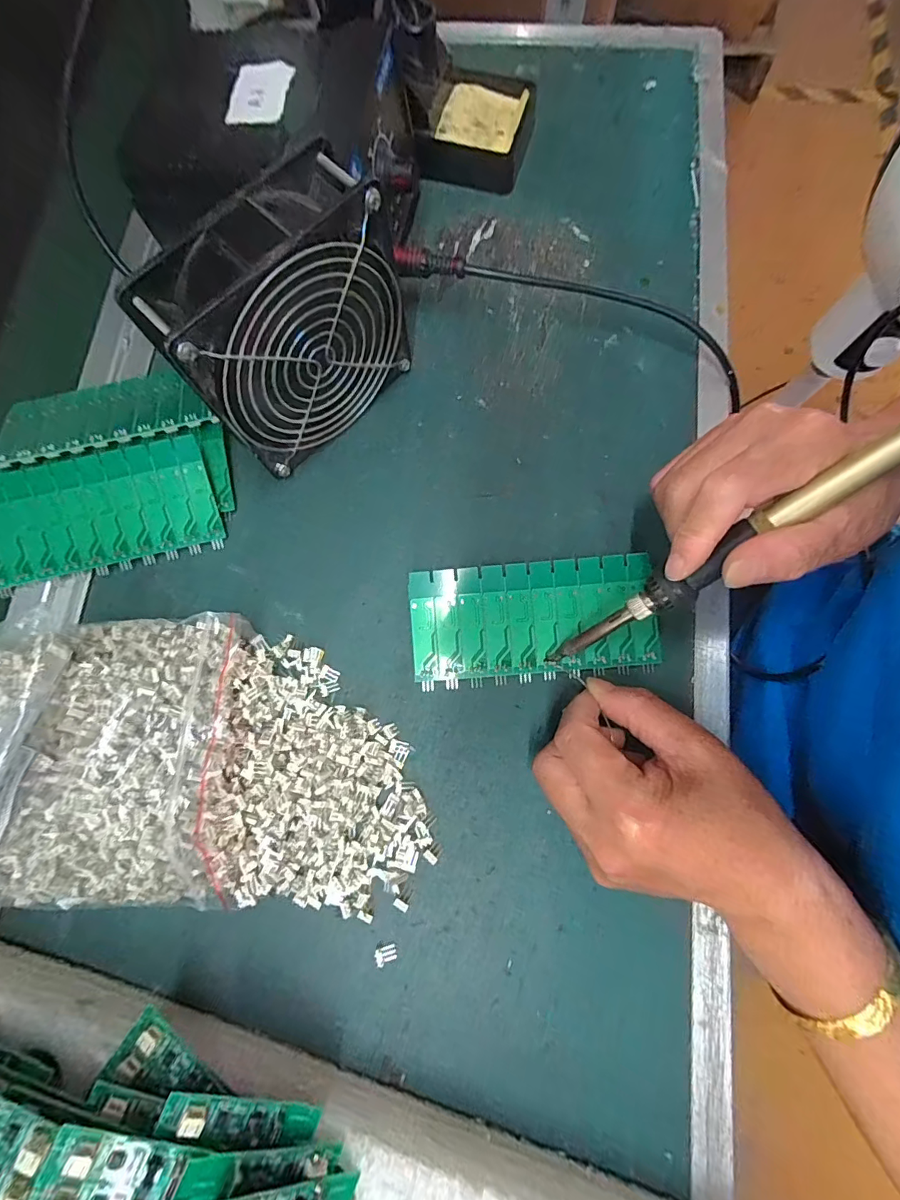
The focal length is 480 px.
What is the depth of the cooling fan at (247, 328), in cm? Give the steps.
Endpoints: (174, 369), (384, 189)
True span ≈ 14.8 cm
Span in the image = √((384 − 174)² + (369 − 189)²) = 277 px
Distance from the camera = focal length × true span / span in the image = 480 × 14.8 / 277 = 25.6 cm
